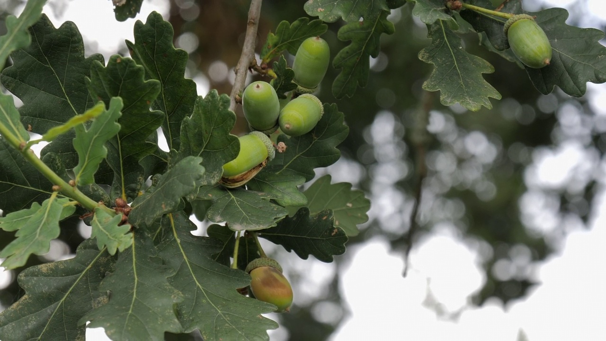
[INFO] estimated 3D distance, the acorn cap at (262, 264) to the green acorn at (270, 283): 15mm
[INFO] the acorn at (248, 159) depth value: 388mm
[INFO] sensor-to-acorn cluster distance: 416mm
